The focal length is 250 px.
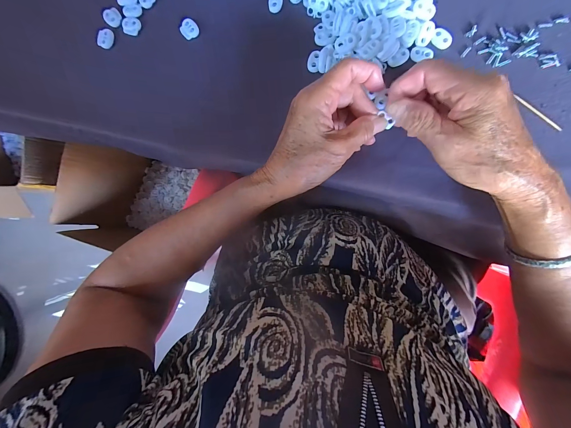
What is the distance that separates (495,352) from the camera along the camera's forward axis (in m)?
0.30

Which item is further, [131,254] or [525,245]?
[131,254]

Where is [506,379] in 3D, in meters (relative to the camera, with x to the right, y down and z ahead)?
(0.245, 0.184, 0.281)

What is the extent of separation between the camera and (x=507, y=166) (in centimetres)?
18.0

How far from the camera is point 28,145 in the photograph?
0.68 m

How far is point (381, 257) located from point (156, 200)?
70.8 cm

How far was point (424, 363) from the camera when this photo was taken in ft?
0.61

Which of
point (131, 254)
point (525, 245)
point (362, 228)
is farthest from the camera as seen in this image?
point (362, 228)

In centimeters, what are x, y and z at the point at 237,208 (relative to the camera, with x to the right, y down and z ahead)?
(-4.4, -0.5, 23.3)

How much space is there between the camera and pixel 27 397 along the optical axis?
155 mm

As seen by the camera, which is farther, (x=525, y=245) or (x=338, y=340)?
(x=525, y=245)

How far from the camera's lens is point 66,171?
60.2 centimetres

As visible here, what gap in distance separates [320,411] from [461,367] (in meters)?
0.13

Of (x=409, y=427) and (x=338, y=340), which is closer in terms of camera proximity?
(x=409, y=427)

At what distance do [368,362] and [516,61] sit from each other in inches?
12.67

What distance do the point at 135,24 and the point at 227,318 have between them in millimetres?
356

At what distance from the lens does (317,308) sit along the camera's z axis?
0.687ft

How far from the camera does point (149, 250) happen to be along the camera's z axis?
0.25 m

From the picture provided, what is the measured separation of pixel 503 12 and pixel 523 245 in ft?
0.79

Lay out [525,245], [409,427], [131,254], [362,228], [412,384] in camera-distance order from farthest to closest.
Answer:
1. [362,228]
2. [131,254]
3. [525,245]
4. [412,384]
5. [409,427]

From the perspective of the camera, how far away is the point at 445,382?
17.7 cm

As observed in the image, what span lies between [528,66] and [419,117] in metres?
0.17

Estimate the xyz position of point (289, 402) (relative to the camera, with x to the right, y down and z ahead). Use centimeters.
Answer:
(0.2, 10.6, 14.3)
